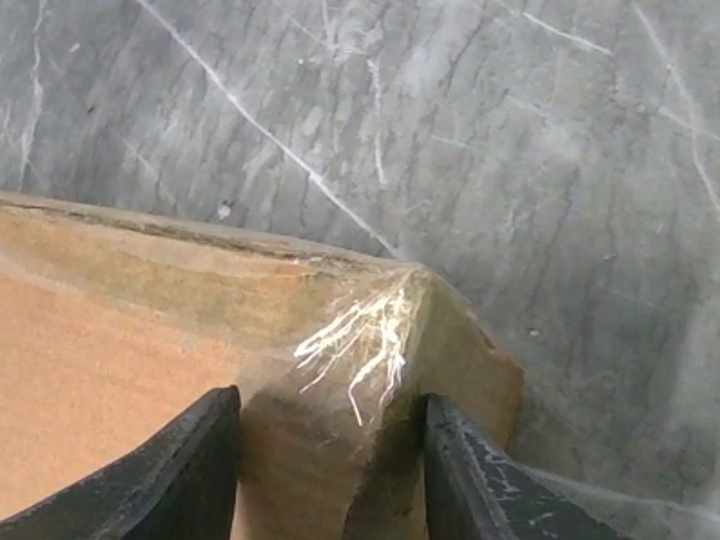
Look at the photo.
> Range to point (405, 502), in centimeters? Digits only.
14.4
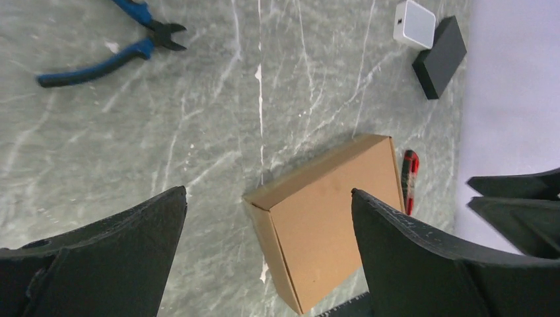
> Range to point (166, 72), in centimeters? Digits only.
33.1
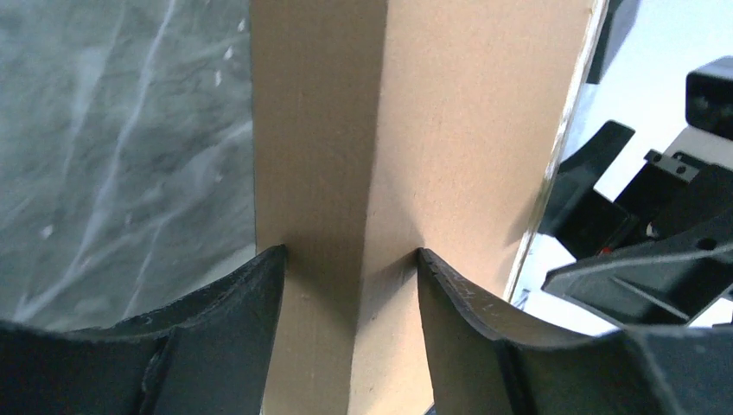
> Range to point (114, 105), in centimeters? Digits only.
10.4
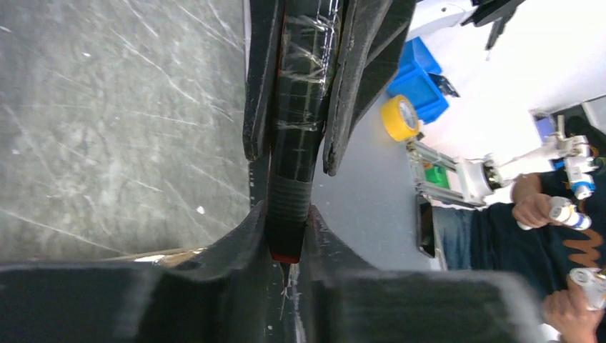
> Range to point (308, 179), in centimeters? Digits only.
11.0
